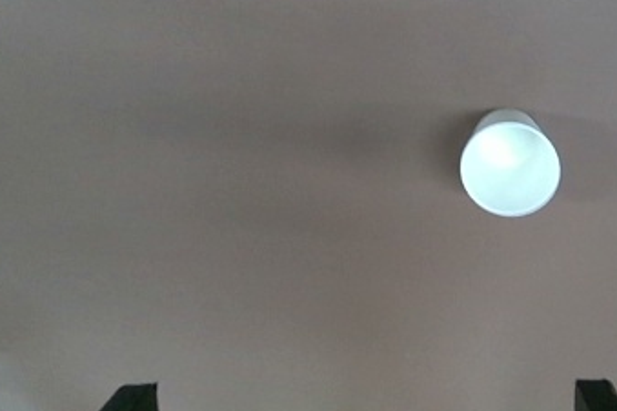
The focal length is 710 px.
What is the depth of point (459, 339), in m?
0.691
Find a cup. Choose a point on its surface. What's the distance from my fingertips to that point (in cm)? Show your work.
Where the fingertips would meet: at (367, 391), depth ≈ 16.4 cm
Cup: at (508, 168), depth ≈ 54.6 cm
Forward = object depth − fingertip depth = 54.6 − 16.4 = 38.2 cm
Right of the fingertips ≈ 8.4 cm
Down from the fingertips ≈ -3.5 cm
Straight-line distance = √(forward² + right² + down²) = √(38.2² + 8.4² + (-3.5)²) = 39.3 cm
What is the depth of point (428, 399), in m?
0.715
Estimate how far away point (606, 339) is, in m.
0.675
